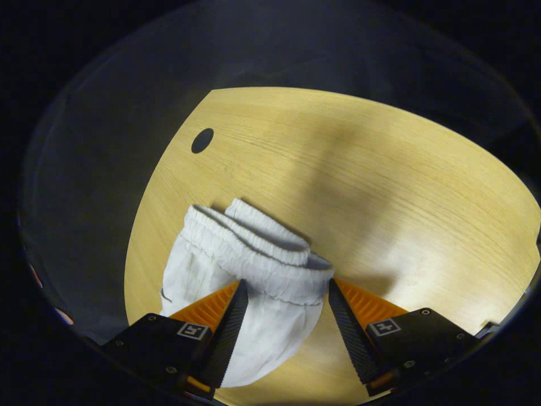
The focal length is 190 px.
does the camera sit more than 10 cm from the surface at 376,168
yep

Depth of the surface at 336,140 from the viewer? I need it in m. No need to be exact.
0.17 m

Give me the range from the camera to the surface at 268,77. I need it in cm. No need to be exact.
38 cm

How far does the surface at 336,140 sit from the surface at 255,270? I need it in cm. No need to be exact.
16 cm

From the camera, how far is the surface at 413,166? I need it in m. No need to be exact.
0.12 m

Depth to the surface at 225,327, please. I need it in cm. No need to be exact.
7 cm

